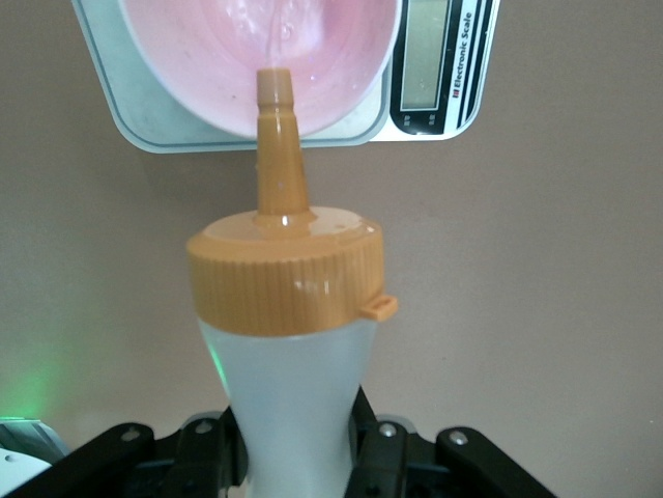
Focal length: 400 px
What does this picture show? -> A black gripper holds a squeeze bottle with its nozzle over the edge of a bowl on an electronic scale.
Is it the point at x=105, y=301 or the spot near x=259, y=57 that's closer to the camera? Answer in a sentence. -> The closer one is the spot near x=259, y=57.
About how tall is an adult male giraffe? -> An adult male giraffe is typically about 5 to 5.5 metres tall.
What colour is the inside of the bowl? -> Pale pink
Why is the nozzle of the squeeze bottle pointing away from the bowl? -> It isn't; the nozzle is pointing towards the bowl.
